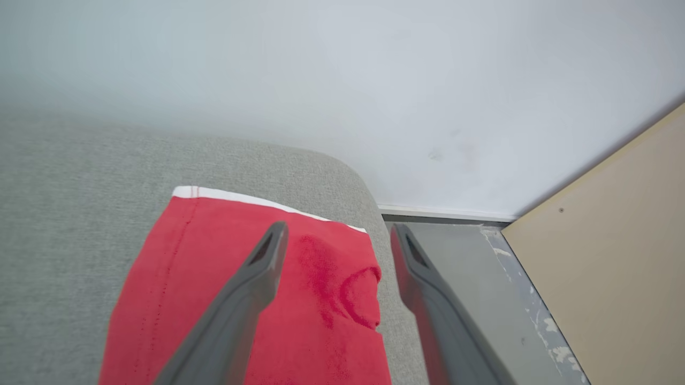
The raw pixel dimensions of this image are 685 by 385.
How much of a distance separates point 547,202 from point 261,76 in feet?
3.132

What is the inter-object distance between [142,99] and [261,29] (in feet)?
0.656

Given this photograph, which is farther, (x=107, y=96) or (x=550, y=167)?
(x=550, y=167)

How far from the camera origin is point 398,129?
20.17 inches

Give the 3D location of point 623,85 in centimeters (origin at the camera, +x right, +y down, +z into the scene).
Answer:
(59.1, -22.3, 51.1)

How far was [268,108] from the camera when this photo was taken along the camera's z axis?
41.9cm

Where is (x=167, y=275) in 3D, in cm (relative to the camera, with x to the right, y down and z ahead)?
(-10.0, 4.9, 15.0)

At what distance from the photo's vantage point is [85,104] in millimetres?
350

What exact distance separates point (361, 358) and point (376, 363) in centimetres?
1.3

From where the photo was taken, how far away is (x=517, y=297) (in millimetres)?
795

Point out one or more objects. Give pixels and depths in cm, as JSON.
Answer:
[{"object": "red garment", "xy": [161, 267], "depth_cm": 15.2}]

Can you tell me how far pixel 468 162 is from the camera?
0.648m

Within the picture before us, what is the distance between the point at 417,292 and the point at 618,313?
0.973 m

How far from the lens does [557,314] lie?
2.588 feet

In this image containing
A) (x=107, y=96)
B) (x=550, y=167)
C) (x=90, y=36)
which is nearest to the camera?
(x=90, y=36)

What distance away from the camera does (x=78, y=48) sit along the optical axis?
29.7 centimetres

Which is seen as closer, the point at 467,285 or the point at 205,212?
the point at 205,212

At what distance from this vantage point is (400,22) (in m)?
0.350
